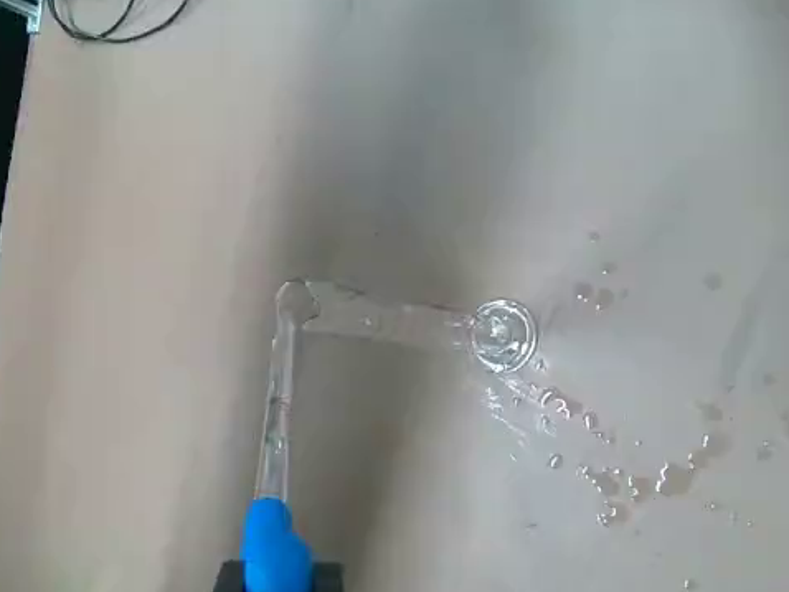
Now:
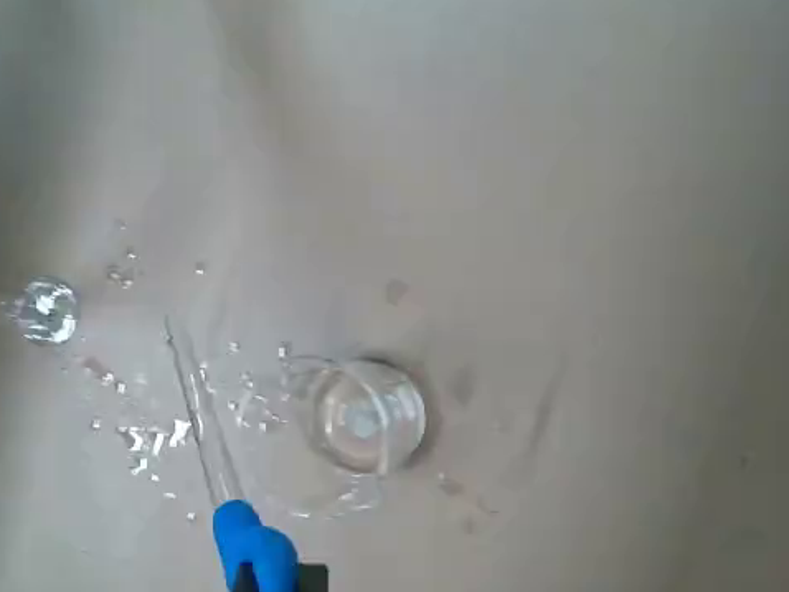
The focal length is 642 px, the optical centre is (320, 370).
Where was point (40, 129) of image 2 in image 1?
[497, 142]
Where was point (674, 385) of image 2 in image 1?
out of view
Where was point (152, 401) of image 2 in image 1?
[633, 443]
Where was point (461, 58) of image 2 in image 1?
out of view
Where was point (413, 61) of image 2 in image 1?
out of view
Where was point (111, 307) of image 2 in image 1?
[581, 331]
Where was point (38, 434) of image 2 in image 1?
[482, 466]
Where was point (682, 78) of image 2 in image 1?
out of view
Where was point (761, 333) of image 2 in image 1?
out of view
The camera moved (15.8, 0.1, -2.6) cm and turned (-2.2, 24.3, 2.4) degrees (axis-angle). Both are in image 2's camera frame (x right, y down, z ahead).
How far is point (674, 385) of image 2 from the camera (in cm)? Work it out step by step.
Match in image 1: out of view, so can't triangulate
Depth ≈ 40.6 cm
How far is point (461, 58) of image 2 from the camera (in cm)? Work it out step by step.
Match in image 1: out of view, so can't triangulate
Depth ≈ 44.5 cm
